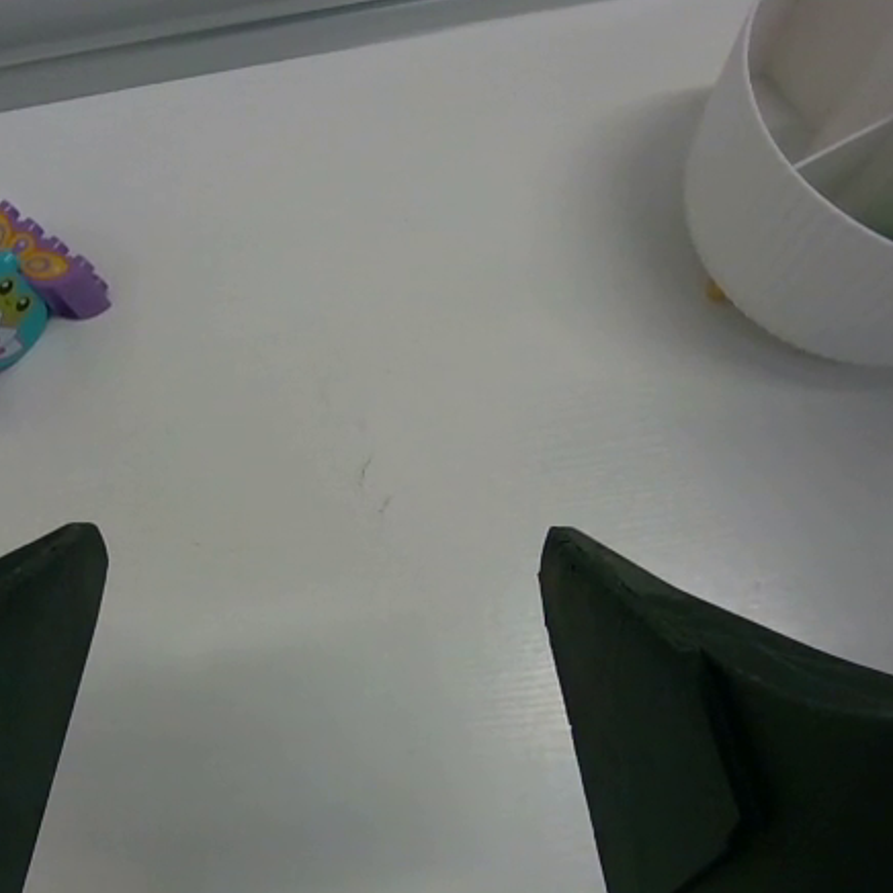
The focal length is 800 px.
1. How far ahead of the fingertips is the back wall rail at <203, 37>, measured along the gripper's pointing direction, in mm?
360 mm
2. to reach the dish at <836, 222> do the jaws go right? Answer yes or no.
yes
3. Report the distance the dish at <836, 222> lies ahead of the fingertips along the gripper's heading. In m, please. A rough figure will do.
0.12 m
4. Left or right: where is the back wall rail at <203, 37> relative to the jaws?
left
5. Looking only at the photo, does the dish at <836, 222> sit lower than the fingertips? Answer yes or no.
no
